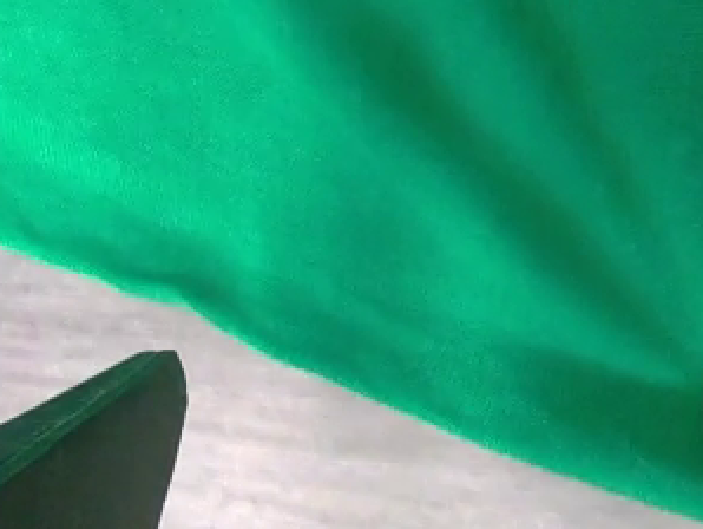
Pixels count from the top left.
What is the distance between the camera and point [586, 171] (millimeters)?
142 mm.

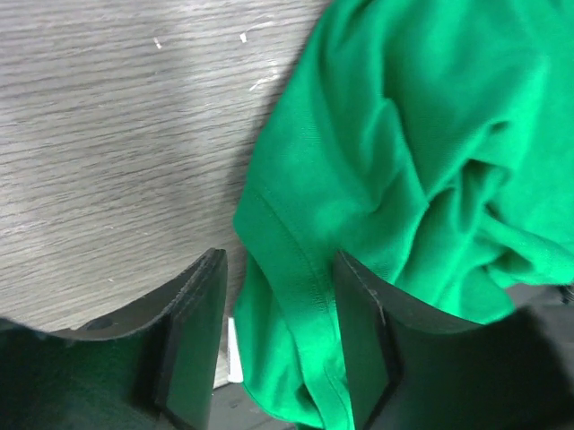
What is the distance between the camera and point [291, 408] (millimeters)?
168 mm.

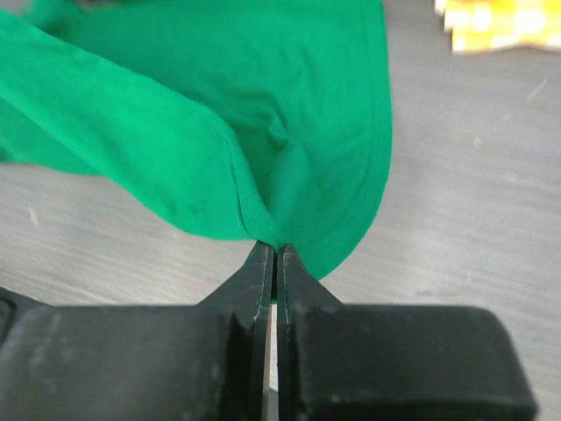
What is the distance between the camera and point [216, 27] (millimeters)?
421 mm.

